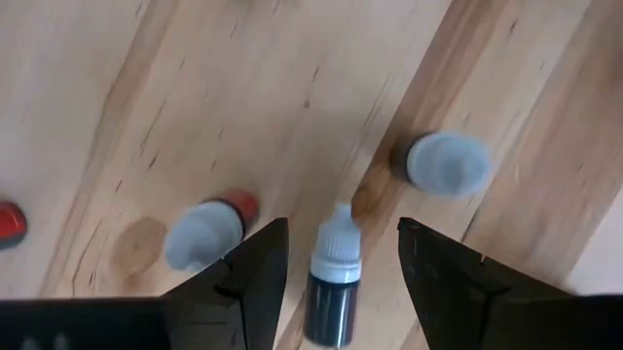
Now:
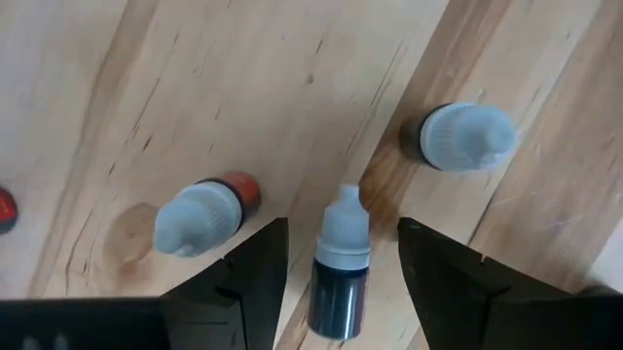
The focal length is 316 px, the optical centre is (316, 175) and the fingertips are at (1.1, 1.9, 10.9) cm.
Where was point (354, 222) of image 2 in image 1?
[346, 238]
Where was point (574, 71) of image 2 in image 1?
[549, 98]
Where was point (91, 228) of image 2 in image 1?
[98, 240]
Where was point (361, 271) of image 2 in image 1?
[352, 284]
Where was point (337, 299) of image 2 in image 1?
[330, 309]
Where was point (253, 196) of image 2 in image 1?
[253, 213]
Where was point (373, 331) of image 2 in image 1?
[364, 339]
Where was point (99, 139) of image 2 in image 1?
[108, 156]
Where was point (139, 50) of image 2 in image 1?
[148, 72]
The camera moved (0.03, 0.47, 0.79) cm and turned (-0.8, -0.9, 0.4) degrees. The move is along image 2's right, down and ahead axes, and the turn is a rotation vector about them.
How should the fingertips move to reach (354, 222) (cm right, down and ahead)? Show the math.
Match in image 1: (346, 238)
Lens distortion: small
With the camera's turn undone = (346, 238) rotated by (0.8, 0.9, -0.4) degrees = (351, 233)
Shift in y = 233 - 222 = 11 px
Pixels from centre = 233 - 175 = 58 px
Depth = (focal length * move down - pixels from centre * move ahead) / shift = (316 * 0.47 - 58 * 0.79) / 11 = (148.52 - 45.82) / 11 = 102.7 / 11 = 9.3 cm
Right of the camera = (x - centre x) * depth / focal length = (354 - 316) * 9.3 / 316 = 1.1 cm
Down from the camera = (y - centre y) * depth / focal length = (222 - 175) * 9.3 / 316 = 1.4 cm
Offset = (right, down, depth) - fingertips = (1.1, 1.4, 9.3) - (1.1, 1.9, 10.9) = (0.0, -0.5, -1.6) cm
Between the fingers? yes
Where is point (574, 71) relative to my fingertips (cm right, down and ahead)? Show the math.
Match in image 1: (549, 98)
Lens distortion: small
With the camera's turn undone = (549, 98) rotated by (0.8, 0.9, -0.4) degrees = (557, 91)
Shift in y = 91 - 71 = 20 px
Pixels from centre = 91 - 175 = -84 px
Depth = (focal length * move down - pixels from centre * move ahead) / shift = (316 * 0.47 - (-84) * 0.79) / 20 = (148.52 - (-66.36)) / 20 = 214.88 / 20 = 10.7 cm
Right of the camera = (x - centre x) * depth / focal length = (574 - 316) * 10.7 / 316 = 8.7 cm
Down from the camera = (y - centre y) * depth / focal length = (71 - 175) * 10.7 / 316 = -3.5 cm
Offset = (right, down, depth) - fingertips = (8.7, -3.5, 10.7) - (1.1, 1.9, 10.9) = (7.6, -5.4, -0.2) cm
Between the fingers? no
